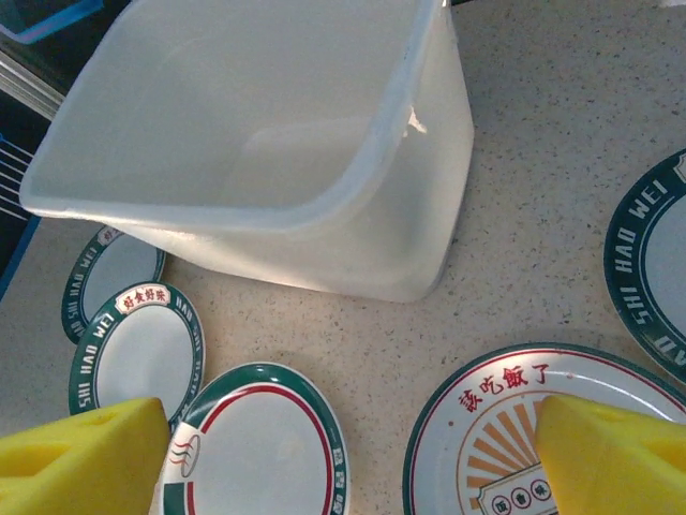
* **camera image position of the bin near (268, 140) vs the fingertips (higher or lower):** higher
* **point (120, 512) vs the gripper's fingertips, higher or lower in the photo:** lower
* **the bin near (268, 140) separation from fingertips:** 430 mm
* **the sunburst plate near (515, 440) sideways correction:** right by 105 mm
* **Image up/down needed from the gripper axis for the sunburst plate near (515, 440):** down
